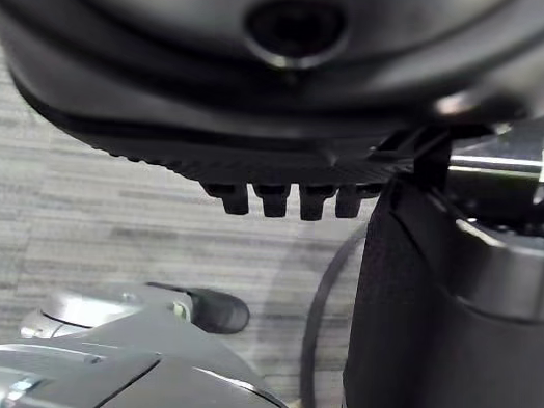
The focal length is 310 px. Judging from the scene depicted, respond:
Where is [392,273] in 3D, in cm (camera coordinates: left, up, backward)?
(-2.4, -1.4, -5.8)

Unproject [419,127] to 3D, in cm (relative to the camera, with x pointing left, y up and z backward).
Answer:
(-2.5, 1.3, -5.2)

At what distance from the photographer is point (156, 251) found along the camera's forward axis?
0.561m

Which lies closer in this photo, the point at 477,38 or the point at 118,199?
the point at 477,38

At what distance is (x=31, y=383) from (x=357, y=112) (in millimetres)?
106

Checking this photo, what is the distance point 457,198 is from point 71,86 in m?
0.065

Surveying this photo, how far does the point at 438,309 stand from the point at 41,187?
2.231 ft

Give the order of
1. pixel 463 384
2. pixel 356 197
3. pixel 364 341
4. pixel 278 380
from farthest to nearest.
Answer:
1. pixel 278 380
2. pixel 356 197
3. pixel 364 341
4. pixel 463 384

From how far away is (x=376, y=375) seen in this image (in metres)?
0.057

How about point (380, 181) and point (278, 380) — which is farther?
point (278, 380)

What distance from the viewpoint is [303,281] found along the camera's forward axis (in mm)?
575

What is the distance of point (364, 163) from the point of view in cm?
7.0

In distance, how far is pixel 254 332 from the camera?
53.7 cm

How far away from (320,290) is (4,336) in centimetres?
52.5

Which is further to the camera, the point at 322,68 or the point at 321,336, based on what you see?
the point at 321,336

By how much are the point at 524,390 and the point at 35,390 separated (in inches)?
4.23

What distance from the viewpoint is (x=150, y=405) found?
0.074 metres

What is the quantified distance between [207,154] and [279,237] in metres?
0.534

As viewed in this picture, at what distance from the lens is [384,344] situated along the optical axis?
5.6 centimetres

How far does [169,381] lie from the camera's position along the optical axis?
0.292ft

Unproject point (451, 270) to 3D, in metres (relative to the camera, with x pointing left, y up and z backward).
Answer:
(-0.026, -0.010, -0.042)

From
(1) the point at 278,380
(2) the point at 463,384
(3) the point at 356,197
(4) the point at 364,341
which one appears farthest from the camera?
(1) the point at 278,380

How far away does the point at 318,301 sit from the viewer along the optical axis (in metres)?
0.567
